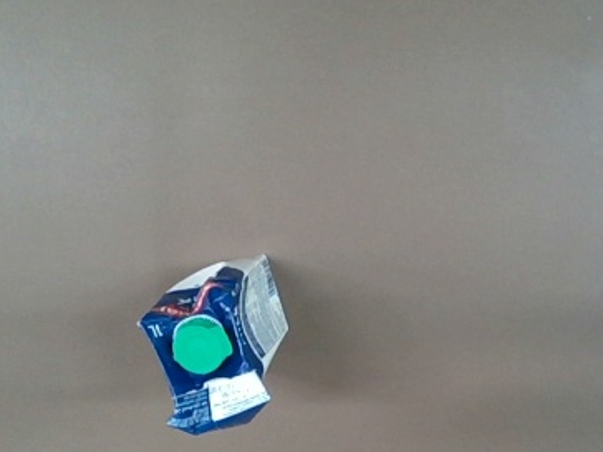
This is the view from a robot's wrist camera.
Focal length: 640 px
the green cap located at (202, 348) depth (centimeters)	38
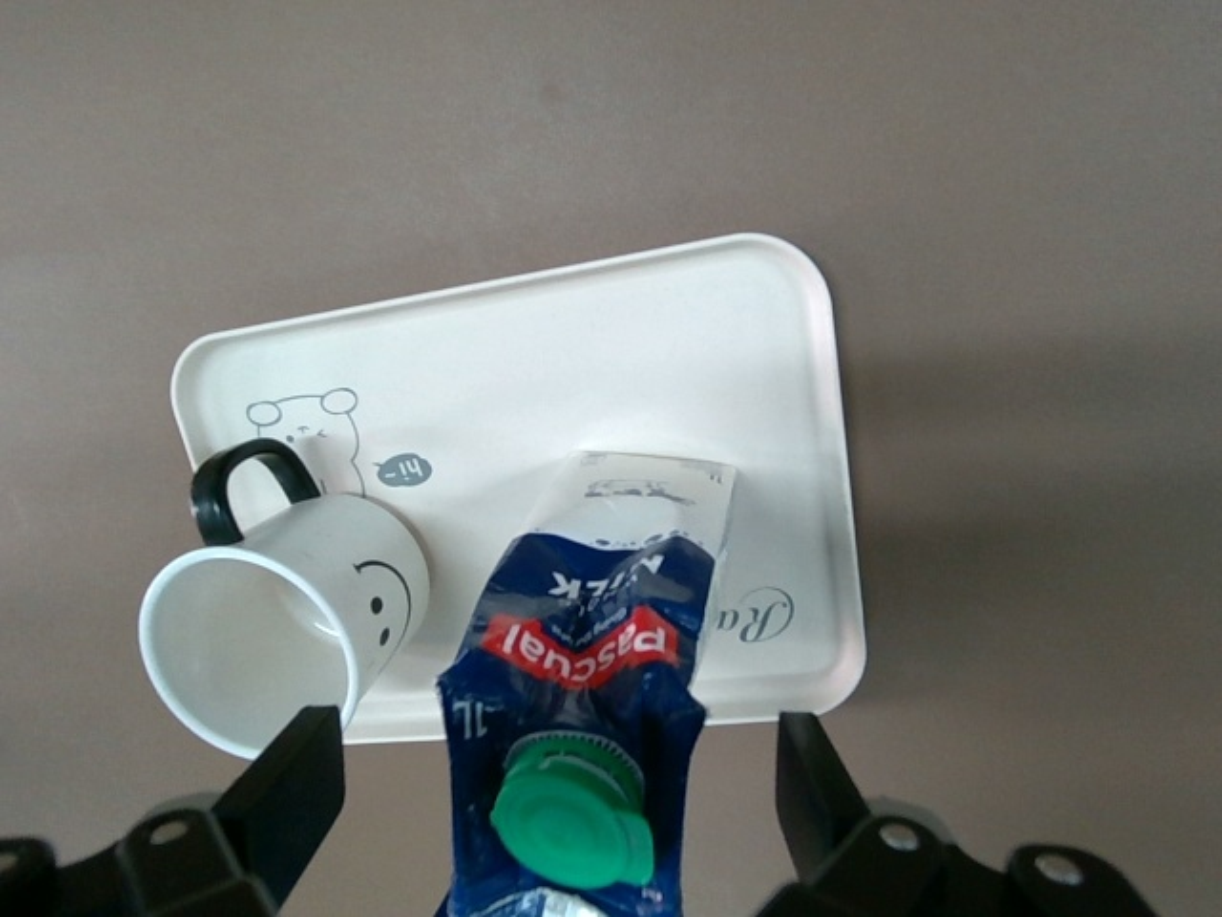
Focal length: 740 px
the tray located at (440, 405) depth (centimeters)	34
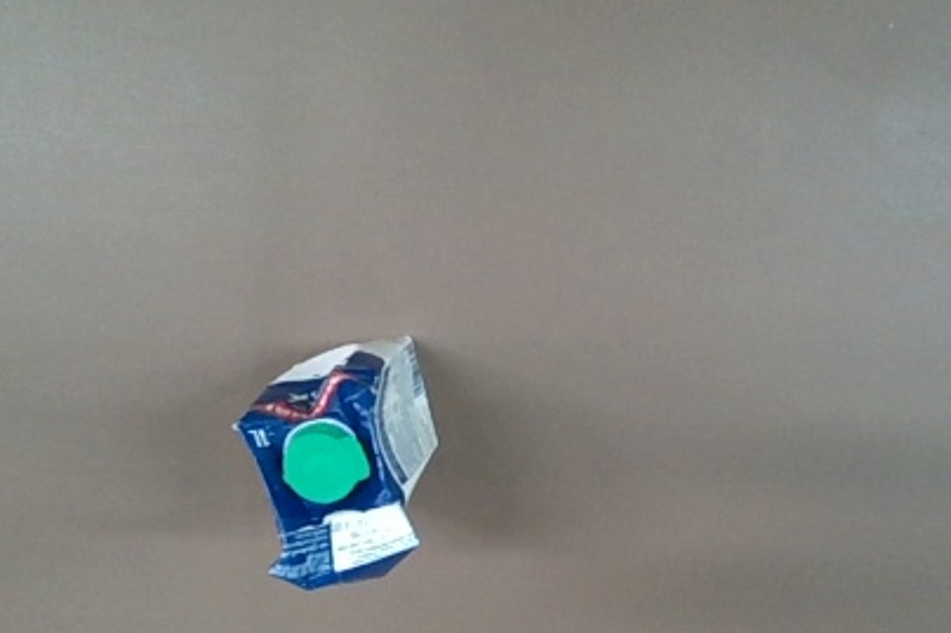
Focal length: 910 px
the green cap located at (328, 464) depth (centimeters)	37
